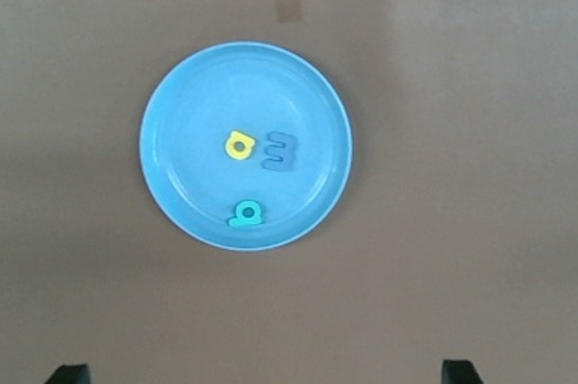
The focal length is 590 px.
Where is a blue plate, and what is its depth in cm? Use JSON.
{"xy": [182, 166], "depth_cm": 57.1}
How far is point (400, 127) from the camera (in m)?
0.578
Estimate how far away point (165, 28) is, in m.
0.562
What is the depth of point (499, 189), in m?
0.587
